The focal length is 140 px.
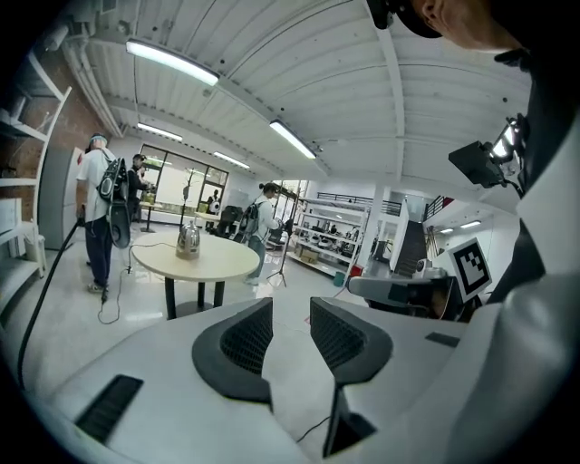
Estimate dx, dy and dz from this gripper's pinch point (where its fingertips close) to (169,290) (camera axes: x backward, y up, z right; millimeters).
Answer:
(-718, -398, -960)

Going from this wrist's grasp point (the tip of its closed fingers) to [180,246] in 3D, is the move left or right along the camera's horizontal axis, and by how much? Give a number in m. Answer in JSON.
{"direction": "left", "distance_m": 0.689}

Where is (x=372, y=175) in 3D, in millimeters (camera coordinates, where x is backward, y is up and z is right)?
(-3206, 1541, 2169)

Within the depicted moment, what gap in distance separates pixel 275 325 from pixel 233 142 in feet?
14.609

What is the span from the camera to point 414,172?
7.922 feet

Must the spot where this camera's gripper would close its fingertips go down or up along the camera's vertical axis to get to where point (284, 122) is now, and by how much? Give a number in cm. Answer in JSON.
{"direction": "up", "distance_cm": 217.9}

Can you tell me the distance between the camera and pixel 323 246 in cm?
364.5

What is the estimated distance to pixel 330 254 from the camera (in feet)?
11.066

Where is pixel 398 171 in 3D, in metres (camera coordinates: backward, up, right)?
(-2.417, 1.340, 2.327)

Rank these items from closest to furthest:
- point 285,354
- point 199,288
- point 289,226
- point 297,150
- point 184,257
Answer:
1. point 184,257
2. point 285,354
3. point 199,288
4. point 289,226
5. point 297,150

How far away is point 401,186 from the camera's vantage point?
278.2 centimetres

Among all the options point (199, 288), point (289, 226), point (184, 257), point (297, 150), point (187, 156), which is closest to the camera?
point (184, 257)

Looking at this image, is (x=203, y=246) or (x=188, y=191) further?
(x=188, y=191)

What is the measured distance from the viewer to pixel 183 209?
248.8cm

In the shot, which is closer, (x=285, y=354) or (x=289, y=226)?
(x=285, y=354)

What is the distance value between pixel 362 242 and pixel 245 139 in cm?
410.8

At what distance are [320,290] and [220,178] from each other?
5.647m

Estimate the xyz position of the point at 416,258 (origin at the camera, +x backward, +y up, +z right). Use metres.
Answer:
(-3.890, -0.919, 4.463)

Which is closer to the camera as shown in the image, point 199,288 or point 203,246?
point 203,246

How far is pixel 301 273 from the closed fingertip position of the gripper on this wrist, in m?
3.258

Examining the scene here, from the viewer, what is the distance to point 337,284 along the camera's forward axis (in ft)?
9.615

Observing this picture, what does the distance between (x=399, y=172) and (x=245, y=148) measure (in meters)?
4.147

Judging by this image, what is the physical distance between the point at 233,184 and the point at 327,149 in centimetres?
434.6

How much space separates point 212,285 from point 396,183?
4410 mm

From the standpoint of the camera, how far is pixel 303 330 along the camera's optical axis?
4.606 ft

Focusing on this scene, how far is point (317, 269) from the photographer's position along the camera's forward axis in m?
3.788

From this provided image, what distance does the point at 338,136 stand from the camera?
2.273 meters
